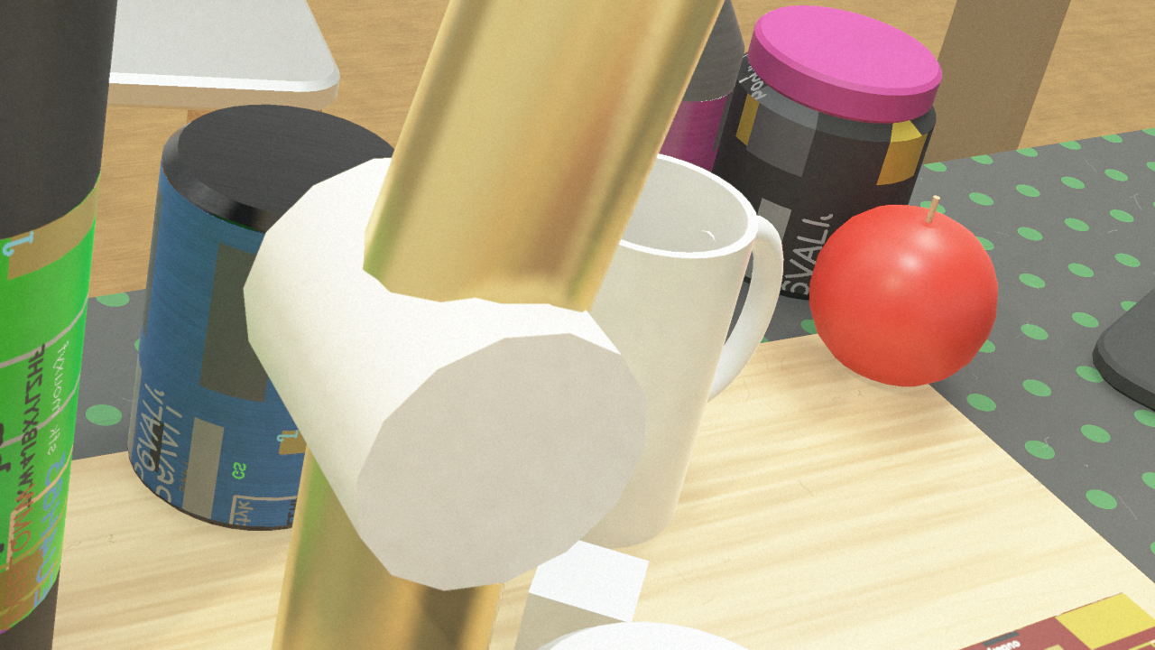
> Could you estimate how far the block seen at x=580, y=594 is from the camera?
0.579 meters or so.
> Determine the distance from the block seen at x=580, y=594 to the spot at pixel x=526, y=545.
~0.150 meters
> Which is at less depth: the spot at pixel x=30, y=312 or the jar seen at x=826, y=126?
The spot at pixel x=30, y=312 is closest.
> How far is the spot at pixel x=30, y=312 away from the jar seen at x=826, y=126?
~0.388 meters
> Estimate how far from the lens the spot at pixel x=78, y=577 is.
That's 0.586 meters.
